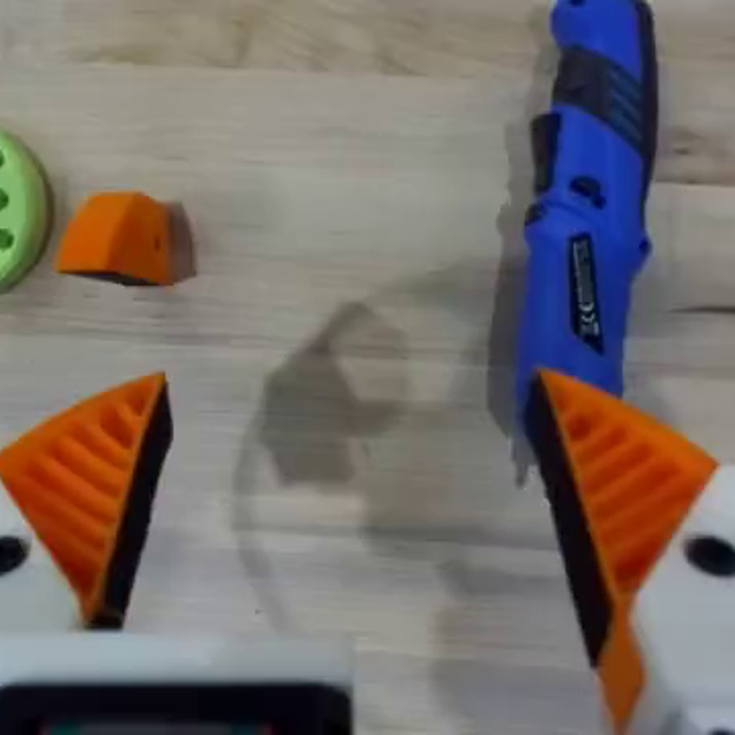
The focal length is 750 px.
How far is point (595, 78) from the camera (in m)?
0.32
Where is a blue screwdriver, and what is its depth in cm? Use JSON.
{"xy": [589, 227], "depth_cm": 31.8}
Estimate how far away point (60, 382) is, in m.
0.38
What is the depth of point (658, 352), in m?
0.36
